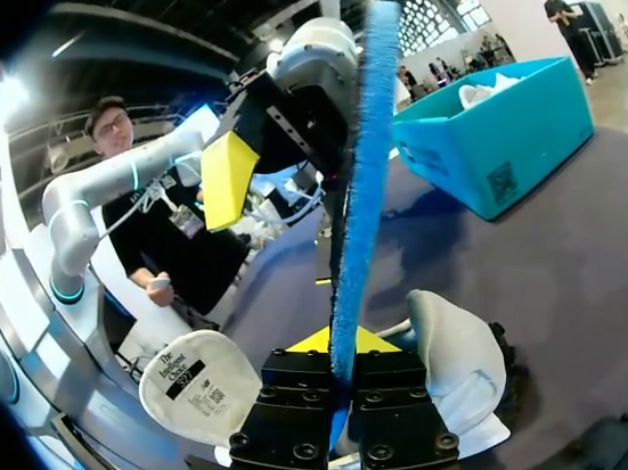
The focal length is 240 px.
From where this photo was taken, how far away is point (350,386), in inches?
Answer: 3.0 inches
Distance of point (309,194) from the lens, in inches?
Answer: 111.4 inches
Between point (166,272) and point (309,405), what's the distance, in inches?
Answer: 37.1 inches
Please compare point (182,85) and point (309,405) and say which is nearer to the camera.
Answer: point (309,405)
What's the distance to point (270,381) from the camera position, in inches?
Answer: 2.9 inches
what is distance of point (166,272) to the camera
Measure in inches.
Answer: 31.6 inches
